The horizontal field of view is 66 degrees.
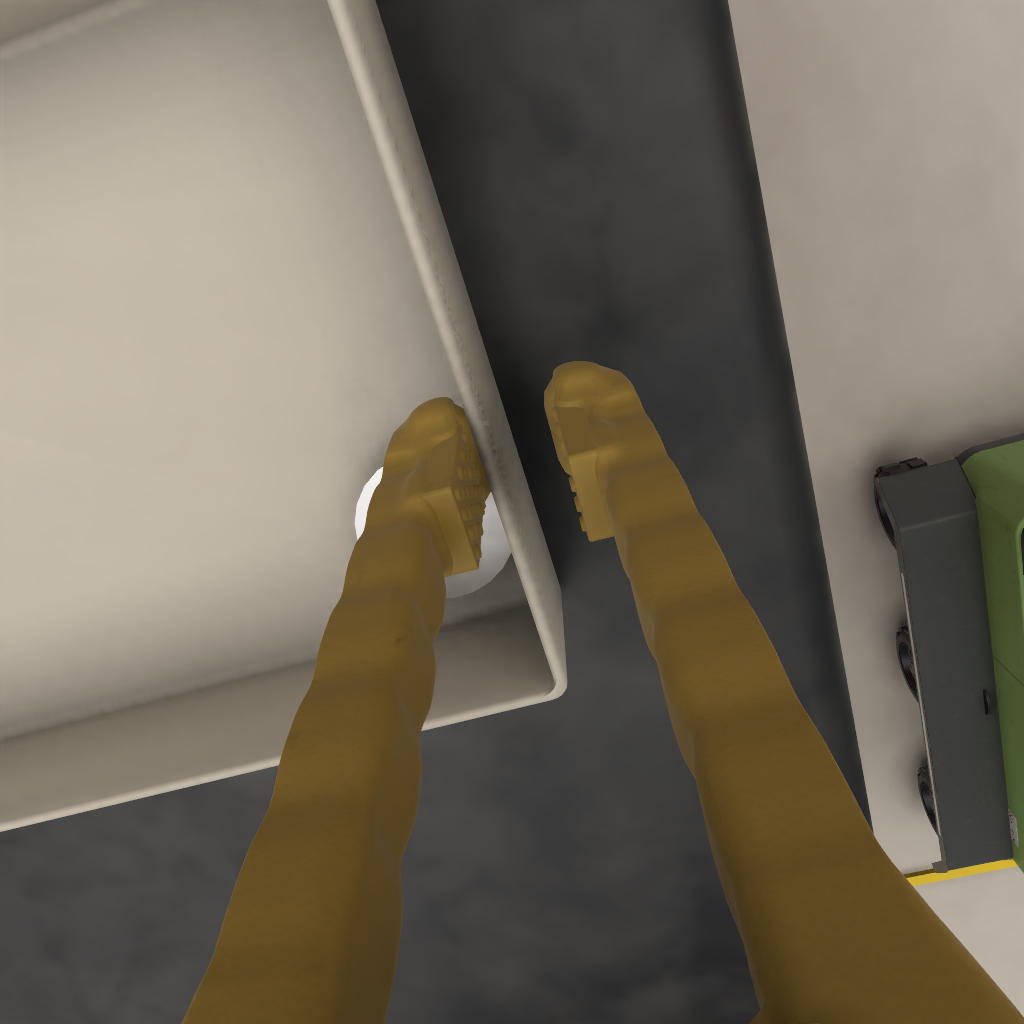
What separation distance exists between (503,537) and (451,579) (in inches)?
0.76

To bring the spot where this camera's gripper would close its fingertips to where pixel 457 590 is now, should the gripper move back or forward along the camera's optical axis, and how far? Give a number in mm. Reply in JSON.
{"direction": "forward", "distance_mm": 48}

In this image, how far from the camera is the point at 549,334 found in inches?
8.11

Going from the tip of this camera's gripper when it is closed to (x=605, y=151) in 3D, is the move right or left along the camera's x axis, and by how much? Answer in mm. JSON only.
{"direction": "right", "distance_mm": 22}

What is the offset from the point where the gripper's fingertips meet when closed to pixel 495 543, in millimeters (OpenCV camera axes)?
(-6, 25, 42)

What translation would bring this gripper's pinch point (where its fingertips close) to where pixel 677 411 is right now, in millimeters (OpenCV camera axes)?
(44, -11, 40)

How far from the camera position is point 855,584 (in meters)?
1.081

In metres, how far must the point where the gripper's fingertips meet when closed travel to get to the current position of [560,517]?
0.057

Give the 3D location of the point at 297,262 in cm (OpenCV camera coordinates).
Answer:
(-5.4, -6.3, 19.9)

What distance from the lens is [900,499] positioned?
90.3 centimetres

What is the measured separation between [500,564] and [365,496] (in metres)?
0.041

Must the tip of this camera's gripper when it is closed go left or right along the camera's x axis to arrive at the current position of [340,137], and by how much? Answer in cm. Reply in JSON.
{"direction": "left", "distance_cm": 4.2}

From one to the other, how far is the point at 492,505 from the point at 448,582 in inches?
1.04

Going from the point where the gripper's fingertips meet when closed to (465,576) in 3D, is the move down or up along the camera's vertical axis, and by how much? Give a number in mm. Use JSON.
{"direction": "down", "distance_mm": 34}

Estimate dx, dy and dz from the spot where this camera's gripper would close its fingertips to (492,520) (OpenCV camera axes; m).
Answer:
(-0.006, 0.018, 0.039)

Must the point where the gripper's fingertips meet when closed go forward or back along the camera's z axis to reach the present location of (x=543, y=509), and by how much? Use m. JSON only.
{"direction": "forward", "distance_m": 0.052}

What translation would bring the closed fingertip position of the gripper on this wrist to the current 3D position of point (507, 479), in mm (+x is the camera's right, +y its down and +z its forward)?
(-2, 9, 6)

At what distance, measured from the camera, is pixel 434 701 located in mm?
199

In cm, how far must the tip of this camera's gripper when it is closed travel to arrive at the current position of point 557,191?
6.7

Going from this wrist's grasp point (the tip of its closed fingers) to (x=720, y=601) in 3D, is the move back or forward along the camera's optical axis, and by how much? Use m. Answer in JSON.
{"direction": "back", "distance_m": 0.080}
